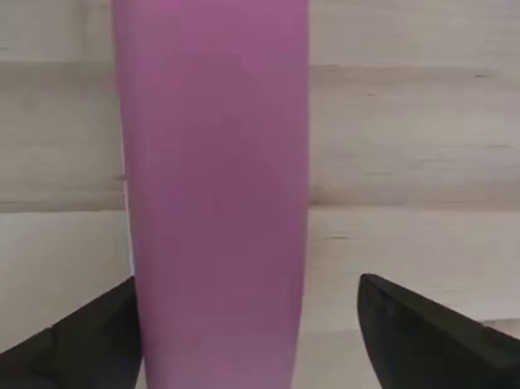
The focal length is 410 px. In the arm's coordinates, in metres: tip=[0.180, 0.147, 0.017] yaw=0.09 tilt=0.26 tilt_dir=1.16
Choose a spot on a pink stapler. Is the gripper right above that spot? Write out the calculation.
Pink stapler: pixel (211, 220)
Spot straight below the gripper: (257, 292)
Offset right in the picture ≈ -0.015 m
Offset up in the picture ≈ 0.023 m
Picture right, in the arm's axes = (cos(yaw), sin(yaw)) = (cos(0.09), sin(0.09)) = (0.996, 0.090)
Picture up, in the arm's axes = (-sin(yaw), cos(yaw)) = (-0.090, 0.996)
Move = offset right * picture right + offset up * picture up = -0.015 * (0.996, 0.090) + 0.023 * (-0.090, 0.996) = (-0.017, 0.022) m
Target = tip + move = (0.180, 0.147) + (-0.017, 0.022) = (0.163, 0.169) m
Distance to move = sqrt((-0.017)^2 + 0.022^2) = 0.028 m
Lined up (within 0.02 m)? 0.028 >= 0.02, so no
